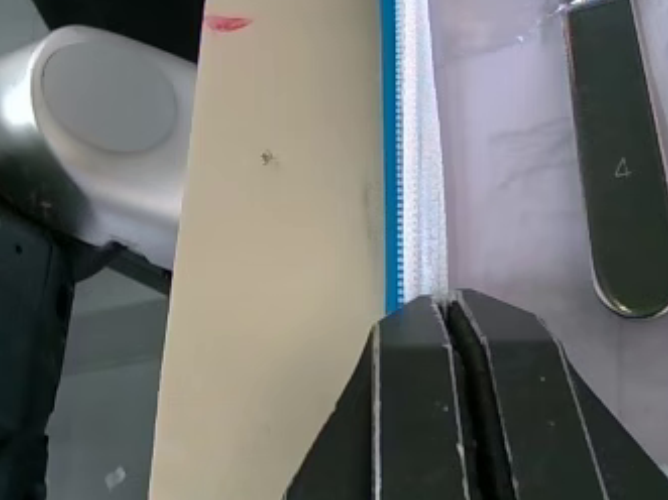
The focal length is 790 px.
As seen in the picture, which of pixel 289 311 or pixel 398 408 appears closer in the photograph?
pixel 398 408

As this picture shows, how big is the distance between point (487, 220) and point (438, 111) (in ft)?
0.07

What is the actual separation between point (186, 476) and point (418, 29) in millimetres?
74

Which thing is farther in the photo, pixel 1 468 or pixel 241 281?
pixel 1 468

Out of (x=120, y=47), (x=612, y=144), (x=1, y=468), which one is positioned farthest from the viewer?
(x=120, y=47)

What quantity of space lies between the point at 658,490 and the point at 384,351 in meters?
0.03

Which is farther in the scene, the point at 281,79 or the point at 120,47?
the point at 120,47

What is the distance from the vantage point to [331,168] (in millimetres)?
127

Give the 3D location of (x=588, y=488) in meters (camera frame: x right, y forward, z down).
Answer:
(0.020, 0.060, 0.019)

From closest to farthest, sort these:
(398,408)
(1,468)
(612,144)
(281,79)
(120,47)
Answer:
(398,408)
(612,144)
(281,79)
(1,468)
(120,47)

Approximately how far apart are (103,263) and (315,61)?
0.22 metres

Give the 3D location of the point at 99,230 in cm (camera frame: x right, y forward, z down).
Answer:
(-9.2, 31.6, -0.7)

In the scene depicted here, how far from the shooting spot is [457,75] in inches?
4.91

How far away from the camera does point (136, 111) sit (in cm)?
32.5

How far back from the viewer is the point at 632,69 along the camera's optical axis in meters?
0.12

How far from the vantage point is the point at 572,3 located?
0.12 m

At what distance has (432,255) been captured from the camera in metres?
0.10

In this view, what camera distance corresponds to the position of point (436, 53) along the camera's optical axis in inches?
5.02

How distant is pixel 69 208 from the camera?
0.31 metres

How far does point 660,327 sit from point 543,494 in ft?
0.15

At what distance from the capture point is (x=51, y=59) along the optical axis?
0.32m

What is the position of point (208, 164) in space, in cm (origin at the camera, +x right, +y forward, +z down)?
(-2.1, 13.6, -1.4)
